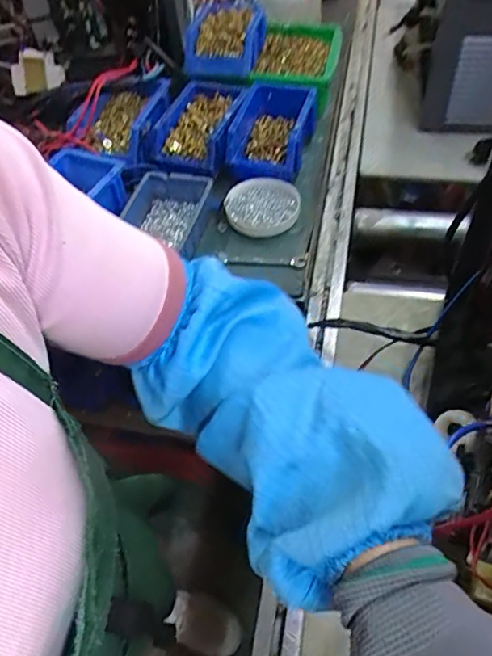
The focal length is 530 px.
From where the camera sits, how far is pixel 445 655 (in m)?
0.202

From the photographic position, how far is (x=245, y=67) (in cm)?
83.1

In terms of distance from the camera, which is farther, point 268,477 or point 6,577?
point 268,477

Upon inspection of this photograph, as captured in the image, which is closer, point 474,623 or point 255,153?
point 474,623

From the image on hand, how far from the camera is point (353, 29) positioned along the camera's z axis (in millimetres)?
1086

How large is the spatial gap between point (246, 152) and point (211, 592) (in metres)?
0.931

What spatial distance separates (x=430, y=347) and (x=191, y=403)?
350mm

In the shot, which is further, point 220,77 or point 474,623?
point 220,77

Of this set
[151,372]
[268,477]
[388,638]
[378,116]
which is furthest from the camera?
[378,116]

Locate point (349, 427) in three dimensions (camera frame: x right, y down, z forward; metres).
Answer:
(0.050, 0.048, 0.252)

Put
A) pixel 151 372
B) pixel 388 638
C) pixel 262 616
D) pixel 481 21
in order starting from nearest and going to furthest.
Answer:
1. pixel 388 638
2. pixel 151 372
3. pixel 262 616
4. pixel 481 21

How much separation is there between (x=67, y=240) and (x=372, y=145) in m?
0.748

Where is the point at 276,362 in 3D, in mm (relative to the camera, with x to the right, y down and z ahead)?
(17, 20, 300)

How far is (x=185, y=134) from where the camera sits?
80.1 cm

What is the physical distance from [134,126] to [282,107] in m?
0.231

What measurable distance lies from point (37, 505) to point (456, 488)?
19.7 centimetres

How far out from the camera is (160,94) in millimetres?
813

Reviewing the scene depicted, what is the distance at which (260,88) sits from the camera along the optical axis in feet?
2.731

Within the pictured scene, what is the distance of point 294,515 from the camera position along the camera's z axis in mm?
266

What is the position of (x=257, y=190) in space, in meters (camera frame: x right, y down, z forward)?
(0.016, -0.198, 0.766)

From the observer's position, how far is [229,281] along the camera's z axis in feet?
1.045

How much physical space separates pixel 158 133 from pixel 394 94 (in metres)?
0.489

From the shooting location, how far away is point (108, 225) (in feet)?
0.952
